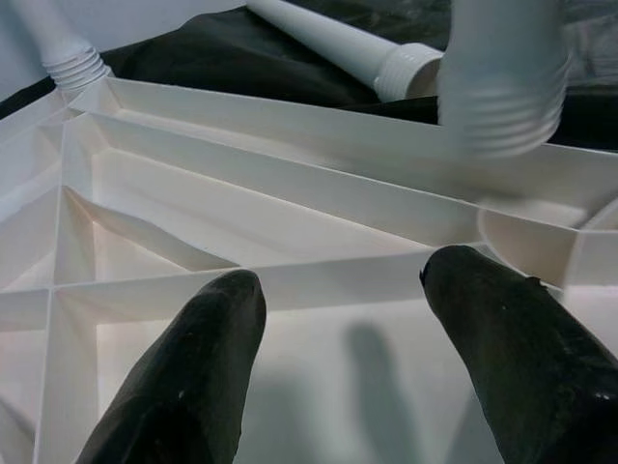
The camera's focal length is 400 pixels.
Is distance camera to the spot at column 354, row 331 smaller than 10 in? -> yes
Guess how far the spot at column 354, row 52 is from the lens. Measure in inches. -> 11.6 in
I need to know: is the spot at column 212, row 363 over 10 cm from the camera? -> no
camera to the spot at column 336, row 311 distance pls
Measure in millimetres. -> 169 mm
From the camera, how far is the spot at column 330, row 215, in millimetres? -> 212 mm
